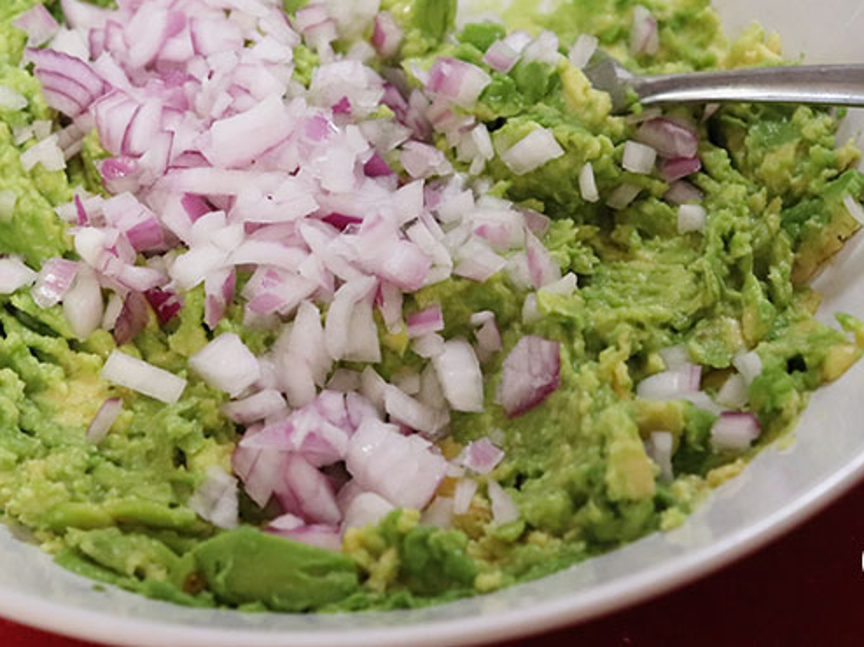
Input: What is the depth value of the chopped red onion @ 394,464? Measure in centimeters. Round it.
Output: 25 cm.
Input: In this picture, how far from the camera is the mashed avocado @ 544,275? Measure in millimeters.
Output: 271 mm.
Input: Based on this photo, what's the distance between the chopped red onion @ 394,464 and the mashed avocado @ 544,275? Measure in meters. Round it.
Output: 0.04 m.
